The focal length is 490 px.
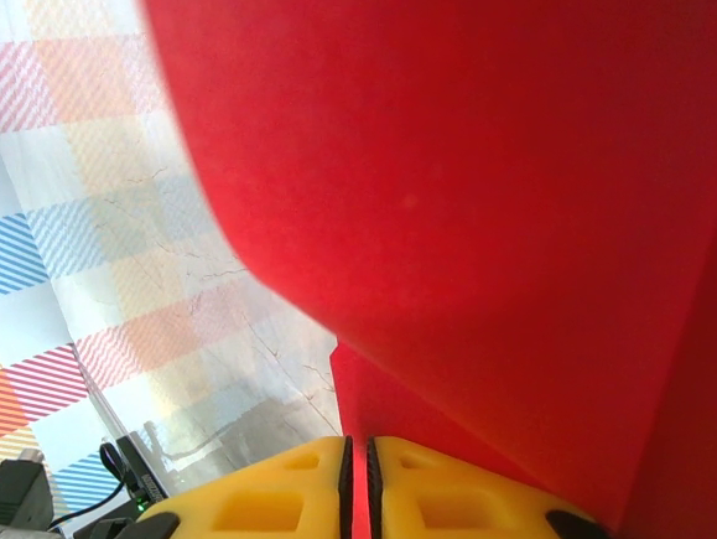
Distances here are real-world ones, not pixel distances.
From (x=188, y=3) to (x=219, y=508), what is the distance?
0.09 meters

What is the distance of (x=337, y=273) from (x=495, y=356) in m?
0.03

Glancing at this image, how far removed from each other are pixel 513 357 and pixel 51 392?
70.9cm

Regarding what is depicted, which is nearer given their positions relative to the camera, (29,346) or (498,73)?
(498,73)

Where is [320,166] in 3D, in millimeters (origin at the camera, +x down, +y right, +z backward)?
(-17, -6, -81)

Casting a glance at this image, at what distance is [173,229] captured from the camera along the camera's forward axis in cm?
15.2

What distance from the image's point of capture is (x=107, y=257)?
0.808 feet

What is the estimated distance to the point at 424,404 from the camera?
0.08m

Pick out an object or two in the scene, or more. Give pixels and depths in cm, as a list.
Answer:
- paper [520, 226]: 5.6 cm

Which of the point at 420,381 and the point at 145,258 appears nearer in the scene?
the point at 420,381

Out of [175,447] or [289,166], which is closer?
[289,166]

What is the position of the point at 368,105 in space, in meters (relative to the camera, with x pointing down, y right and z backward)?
(-0.023, 0.001, -0.068)

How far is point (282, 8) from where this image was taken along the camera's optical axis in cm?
7.5

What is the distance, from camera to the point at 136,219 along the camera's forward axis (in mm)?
181

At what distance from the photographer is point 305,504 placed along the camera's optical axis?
0.06m

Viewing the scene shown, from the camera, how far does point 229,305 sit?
5.39 inches

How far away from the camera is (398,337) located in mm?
80
